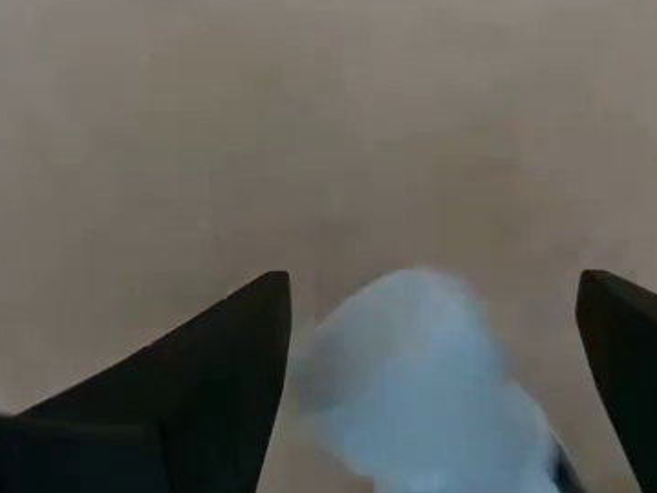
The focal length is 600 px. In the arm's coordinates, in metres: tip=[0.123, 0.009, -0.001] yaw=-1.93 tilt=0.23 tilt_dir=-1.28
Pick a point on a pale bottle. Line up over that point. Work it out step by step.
Pale bottle: pixel (418, 382)
Going straight down, the gripper lands at: (409, 262)
Error right in the picture ≈ 0.001 m
Error up in the picture ≈ -0.026 m
Picture right, in the arm's axes = (cos(yaw), sin(yaw)) = (cos(-1.93), sin(-1.93)) = (-0.352, -0.936)
Picture up, in the arm's axes = (-sin(yaw), cos(yaw)) = (0.936, -0.352)
Move = error right × picture right + error up × picture up = 0.001 × (-0.352, -0.936) + (-0.026) × (0.936, -0.352) = (-0.025, 0.008) m
Goal = tip + move = (0.123, 0.009) + (-0.025, 0.008) = (0.098, 0.017) m
Distance to move = √((-0.025)² + 0.008²) = 0.026 m
Lined up already (within 0.02 m)? 0.026 ≥ 0.02, so no
